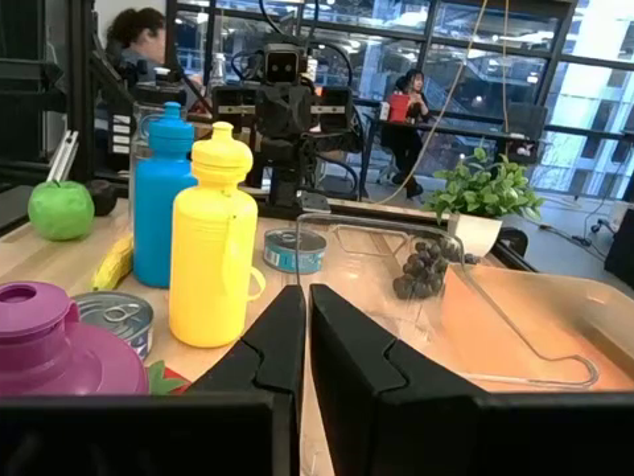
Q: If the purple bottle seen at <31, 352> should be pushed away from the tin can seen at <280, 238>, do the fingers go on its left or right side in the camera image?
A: right
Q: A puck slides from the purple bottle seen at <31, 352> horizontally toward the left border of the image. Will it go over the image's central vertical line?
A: no
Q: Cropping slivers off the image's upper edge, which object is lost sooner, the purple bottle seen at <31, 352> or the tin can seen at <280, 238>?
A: the tin can
